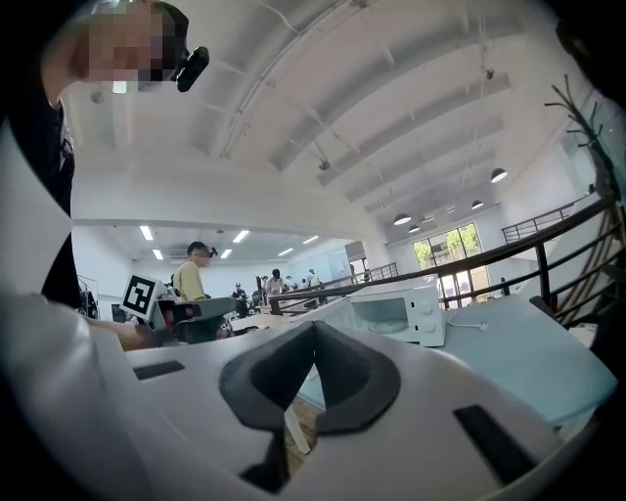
how far past the point at x=235, y=202 is the point at x=361, y=138, depth-wise
(in feet) Answer in a sentence.
Measured from the camera, the point at x=361, y=138 sits behind the point at x=235, y=202 by 1.3 feet.
depth from camera for the microwave at x=391, y=316
(in feet) Answer in a sentence.
The distance from the camera to the microwave at x=391, y=316 is 2.6 feet.
For the log: distance between the microwave at x=391, y=316 and the point at x=228, y=217? (in feet) Answer in a sentence.
The distance from the microwave at x=391, y=316 to the point at x=228, y=217 is 7.9 feet.
